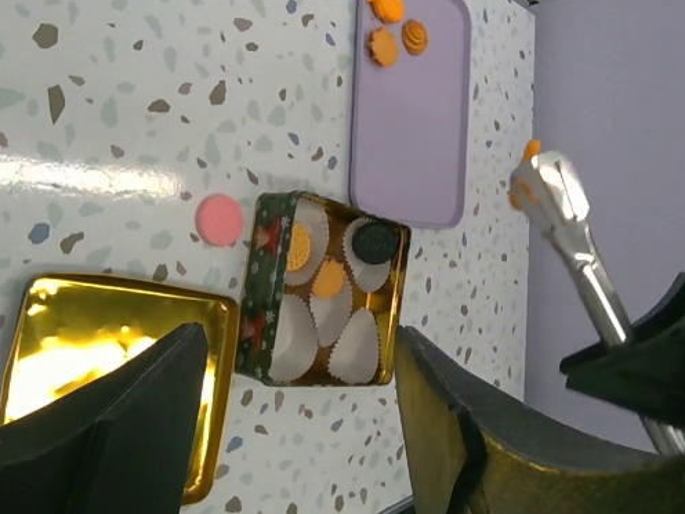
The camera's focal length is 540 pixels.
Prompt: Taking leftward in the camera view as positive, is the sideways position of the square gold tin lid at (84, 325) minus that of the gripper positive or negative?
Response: Positive

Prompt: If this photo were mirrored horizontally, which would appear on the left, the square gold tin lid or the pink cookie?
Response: The pink cookie

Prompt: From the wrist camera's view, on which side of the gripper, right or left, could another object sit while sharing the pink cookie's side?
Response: Left

